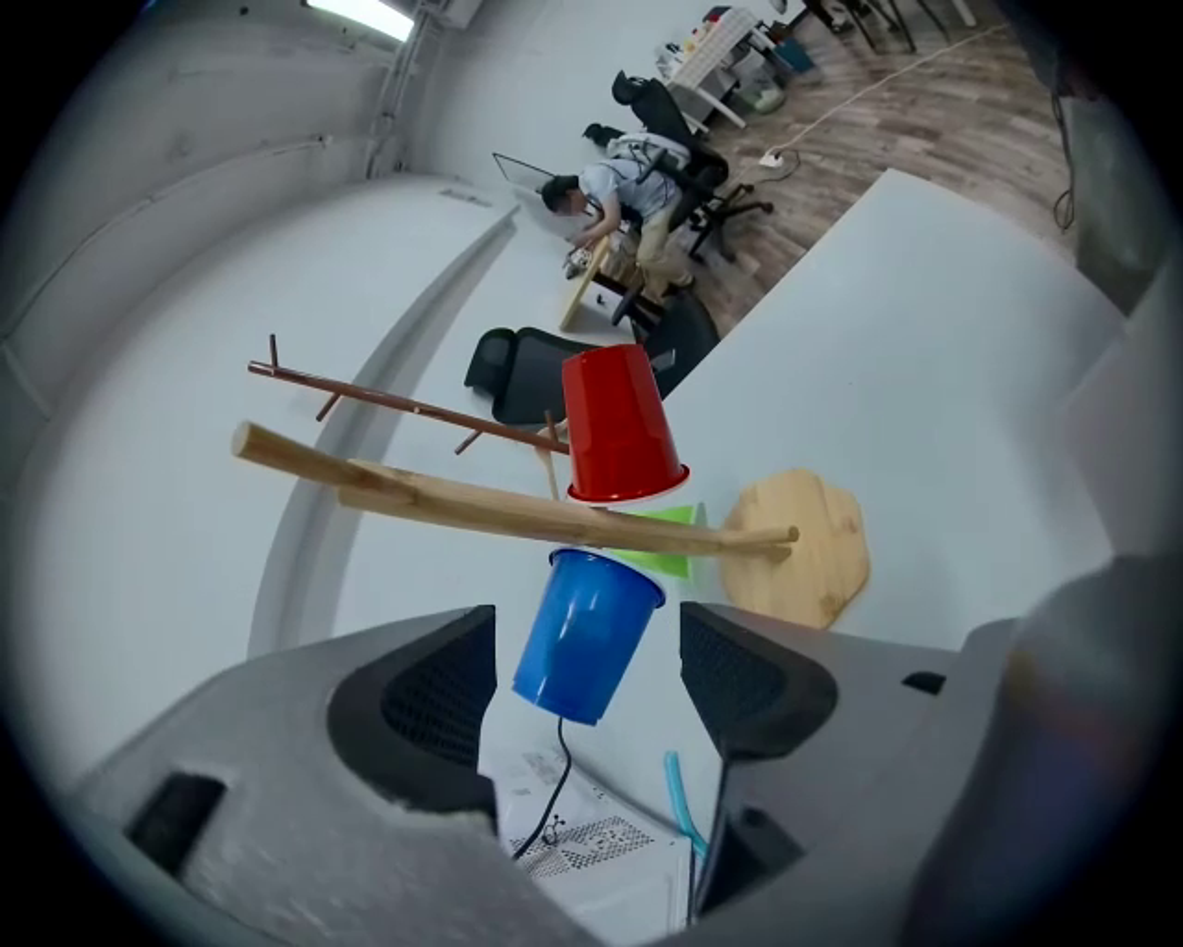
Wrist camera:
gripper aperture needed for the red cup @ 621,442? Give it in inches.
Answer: About 1.9 in across.
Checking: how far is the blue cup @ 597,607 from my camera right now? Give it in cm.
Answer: Around 11.3 cm.
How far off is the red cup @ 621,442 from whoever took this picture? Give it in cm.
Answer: It's about 13.0 cm away.
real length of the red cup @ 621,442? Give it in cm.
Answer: I'd guess 7.5 cm.
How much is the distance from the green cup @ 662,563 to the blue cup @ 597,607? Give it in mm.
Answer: That's roughly 111 mm.
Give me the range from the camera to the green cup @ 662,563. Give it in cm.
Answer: Maybe 21.0 cm.
